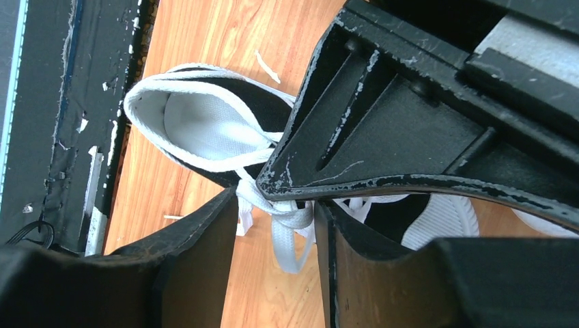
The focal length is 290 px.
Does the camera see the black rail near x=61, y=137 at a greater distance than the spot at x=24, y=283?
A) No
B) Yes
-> B
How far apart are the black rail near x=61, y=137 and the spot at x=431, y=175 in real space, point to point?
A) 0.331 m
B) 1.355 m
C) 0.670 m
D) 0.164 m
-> A
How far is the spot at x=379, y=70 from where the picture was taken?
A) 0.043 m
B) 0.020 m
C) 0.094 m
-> C
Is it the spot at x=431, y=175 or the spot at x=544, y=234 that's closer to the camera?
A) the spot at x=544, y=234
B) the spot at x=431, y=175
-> B
